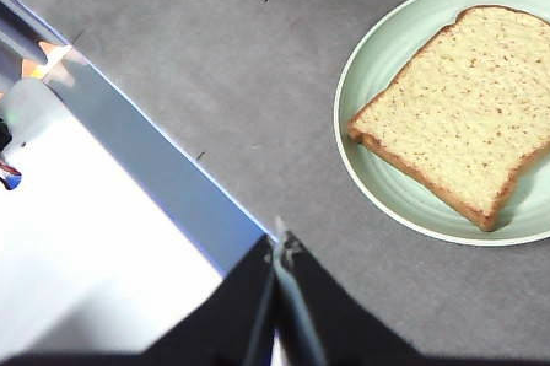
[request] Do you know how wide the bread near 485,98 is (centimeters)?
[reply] Approximately 10.9cm
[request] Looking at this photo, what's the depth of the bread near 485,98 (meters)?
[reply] Approximately 0.366m
